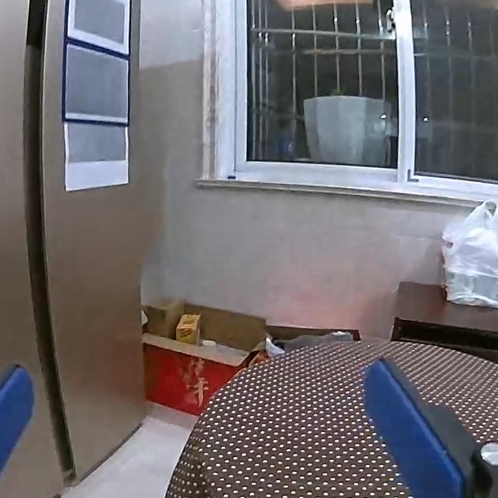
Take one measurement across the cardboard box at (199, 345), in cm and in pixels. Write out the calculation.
Physical size: about 45.5 cm
Edge pixels: (187, 412), (207, 307)
Size in the image = sqrt((207 - 187)^2 + (412 - 307)^2) = 107 px
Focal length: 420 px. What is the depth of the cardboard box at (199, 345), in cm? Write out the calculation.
Depth = focal length * physical size / size in the image = 420 * 45.5 / 107 = 178.6 cm
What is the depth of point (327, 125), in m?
1.560
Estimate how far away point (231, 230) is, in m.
1.680
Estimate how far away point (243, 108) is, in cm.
167.5
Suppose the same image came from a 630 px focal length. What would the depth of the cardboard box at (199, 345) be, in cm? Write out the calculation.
Depth = focal length * physical size / size in the image = 630 * 45.5 / 107 = 267.9 cm
